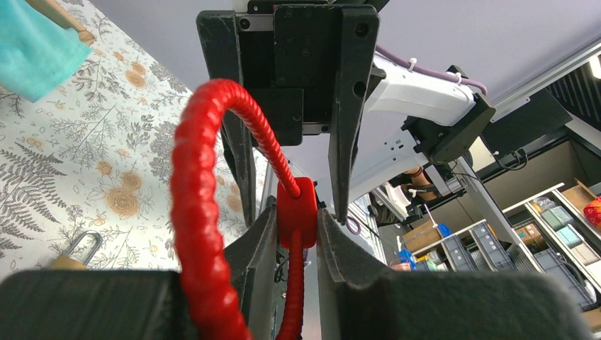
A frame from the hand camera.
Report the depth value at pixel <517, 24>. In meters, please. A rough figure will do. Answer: 0.69 m.
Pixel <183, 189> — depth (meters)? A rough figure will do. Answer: 0.05 m.
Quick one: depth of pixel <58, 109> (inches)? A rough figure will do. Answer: 16 in.
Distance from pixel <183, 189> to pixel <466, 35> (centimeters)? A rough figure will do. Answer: 83 cm.
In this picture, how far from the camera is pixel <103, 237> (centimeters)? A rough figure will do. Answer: 37 cm.
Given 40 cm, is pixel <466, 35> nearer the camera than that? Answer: No.
